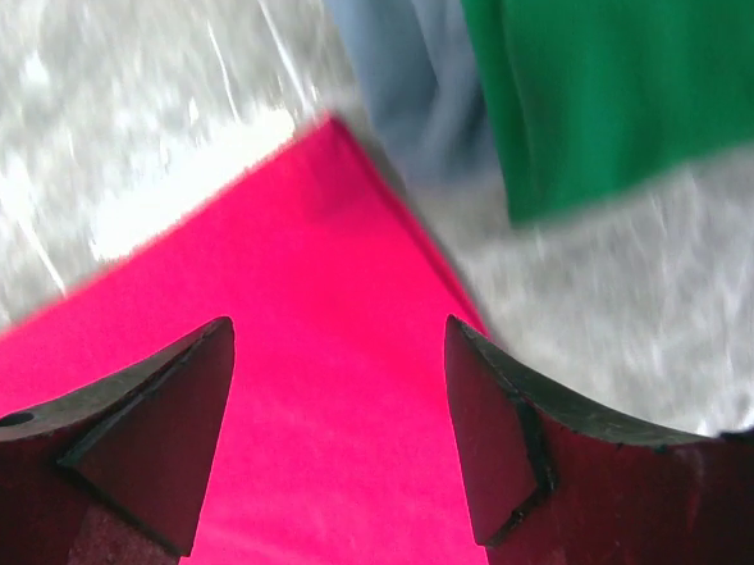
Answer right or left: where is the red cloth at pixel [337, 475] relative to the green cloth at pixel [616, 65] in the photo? left
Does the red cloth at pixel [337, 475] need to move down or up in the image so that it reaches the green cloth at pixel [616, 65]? up
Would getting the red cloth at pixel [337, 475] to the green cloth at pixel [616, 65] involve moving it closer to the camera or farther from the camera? closer
